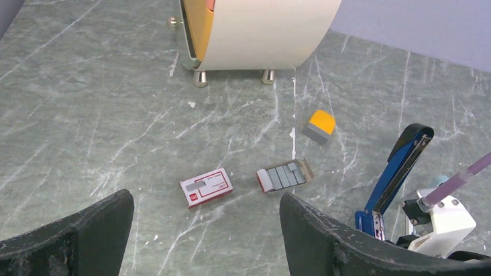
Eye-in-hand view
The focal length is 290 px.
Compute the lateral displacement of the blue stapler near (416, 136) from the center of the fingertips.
26 centimetres right
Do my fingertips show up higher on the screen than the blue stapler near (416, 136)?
no
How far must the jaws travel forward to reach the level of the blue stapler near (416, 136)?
18 centimetres
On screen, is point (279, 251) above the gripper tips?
no
